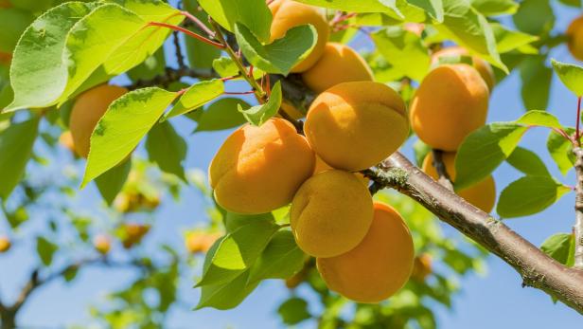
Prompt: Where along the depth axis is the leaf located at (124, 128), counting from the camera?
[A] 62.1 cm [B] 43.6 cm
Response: B

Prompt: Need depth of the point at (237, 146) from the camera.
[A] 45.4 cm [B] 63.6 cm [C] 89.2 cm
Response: A

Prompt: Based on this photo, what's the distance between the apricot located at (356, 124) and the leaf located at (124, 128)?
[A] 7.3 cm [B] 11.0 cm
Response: B

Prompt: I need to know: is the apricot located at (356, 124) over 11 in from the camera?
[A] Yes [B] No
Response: A

